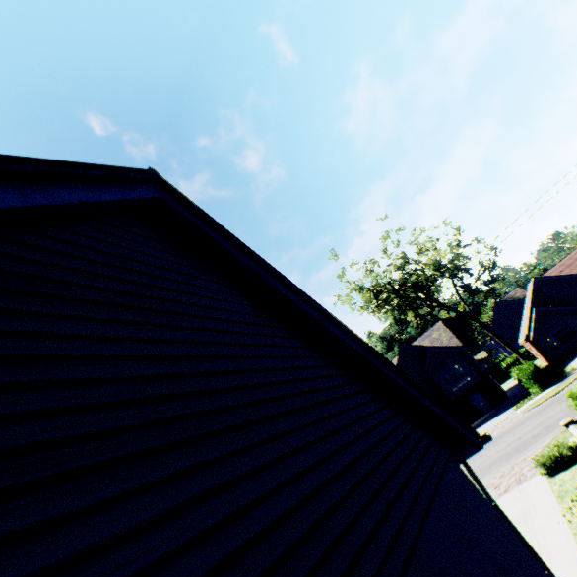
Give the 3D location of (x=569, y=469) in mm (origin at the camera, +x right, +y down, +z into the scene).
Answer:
(10062, 6476, 11258)

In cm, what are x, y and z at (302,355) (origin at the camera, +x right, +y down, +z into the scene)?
(18, 87, 407)

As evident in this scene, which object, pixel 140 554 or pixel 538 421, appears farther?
pixel 538 421

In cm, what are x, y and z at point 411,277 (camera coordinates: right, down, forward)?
(1219, -111, 3120)

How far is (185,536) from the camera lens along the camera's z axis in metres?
1.57

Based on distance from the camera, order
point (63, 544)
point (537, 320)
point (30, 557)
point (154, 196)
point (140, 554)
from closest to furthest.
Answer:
1. point (30, 557)
2. point (63, 544)
3. point (140, 554)
4. point (154, 196)
5. point (537, 320)

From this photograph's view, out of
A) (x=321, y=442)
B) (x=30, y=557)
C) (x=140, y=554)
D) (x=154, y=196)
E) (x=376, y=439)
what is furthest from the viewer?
(x=376, y=439)

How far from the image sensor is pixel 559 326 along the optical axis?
3182 cm

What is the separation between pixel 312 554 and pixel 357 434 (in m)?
1.70

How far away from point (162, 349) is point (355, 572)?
204 cm

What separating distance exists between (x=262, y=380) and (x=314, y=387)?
90cm

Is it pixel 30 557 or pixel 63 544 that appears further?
pixel 63 544

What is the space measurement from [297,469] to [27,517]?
1.73 meters

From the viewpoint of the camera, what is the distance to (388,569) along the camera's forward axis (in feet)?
7.84

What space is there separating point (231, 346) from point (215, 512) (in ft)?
4.86

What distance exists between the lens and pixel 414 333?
72940mm

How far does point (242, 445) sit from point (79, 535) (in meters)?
1.10

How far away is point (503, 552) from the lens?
4.07 metres

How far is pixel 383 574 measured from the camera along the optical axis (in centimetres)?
232

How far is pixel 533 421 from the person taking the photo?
19.6m

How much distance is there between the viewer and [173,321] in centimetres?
271

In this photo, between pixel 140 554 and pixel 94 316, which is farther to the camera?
pixel 94 316

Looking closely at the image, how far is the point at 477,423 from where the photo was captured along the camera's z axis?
109 ft
